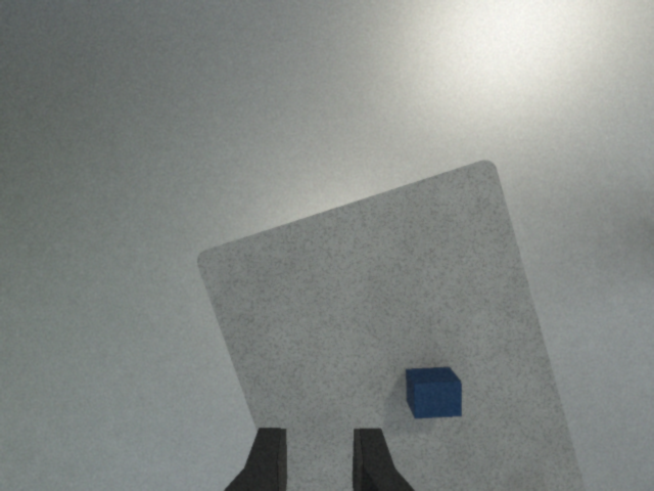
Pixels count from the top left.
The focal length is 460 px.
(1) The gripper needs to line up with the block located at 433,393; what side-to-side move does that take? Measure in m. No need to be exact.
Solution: The off-center distance of the block located at 433,393 from the gripper centerline is 0.10 m to the right.
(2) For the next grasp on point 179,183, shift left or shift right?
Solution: To line up with point 179,183, the gripper must shift left.
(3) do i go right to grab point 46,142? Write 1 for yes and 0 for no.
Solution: 0
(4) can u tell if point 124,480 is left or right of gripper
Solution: Relative to the gripper, point 124,480 is on the left.
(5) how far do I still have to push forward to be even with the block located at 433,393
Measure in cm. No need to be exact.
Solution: Counting only the direction the gripper points, the block located at 433,393 is ahead of the jaw tips by 22 cm.
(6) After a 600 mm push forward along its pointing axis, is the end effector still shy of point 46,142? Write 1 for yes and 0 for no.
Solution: 0
